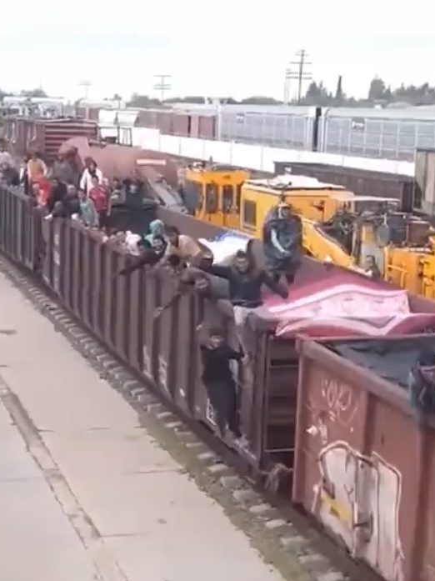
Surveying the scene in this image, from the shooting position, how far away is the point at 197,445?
1209 cm

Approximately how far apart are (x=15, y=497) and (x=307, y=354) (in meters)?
3.51

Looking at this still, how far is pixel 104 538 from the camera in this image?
9393 millimetres

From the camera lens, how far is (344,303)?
10.4 metres

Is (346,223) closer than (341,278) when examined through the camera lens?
No

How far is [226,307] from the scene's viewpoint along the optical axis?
33.6 ft

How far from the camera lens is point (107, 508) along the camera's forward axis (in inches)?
398

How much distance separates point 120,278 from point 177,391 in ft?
10.2

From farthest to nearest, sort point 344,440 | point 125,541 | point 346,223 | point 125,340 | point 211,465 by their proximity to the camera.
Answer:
point 346,223
point 125,340
point 211,465
point 125,541
point 344,440

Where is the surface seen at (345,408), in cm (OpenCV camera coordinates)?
(90, 83, 776)

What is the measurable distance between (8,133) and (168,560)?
3389 centimetres

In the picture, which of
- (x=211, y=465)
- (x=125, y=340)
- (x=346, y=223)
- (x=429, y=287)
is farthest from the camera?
(x=346, y=223)

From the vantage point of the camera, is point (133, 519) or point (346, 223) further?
point (346, 223)

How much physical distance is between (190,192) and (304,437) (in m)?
18.3

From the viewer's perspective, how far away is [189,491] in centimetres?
1070

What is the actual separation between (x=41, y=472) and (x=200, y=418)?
1684 mm

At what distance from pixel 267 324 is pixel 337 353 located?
1.16 metres

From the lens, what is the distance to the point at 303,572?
28.6 ft

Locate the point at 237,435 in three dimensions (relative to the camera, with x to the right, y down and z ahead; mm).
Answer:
(185, 1314, 10007)

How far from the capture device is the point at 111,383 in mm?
15023

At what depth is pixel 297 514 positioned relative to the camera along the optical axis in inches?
385

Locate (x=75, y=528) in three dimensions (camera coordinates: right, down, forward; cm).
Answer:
(-123, 205, 953)
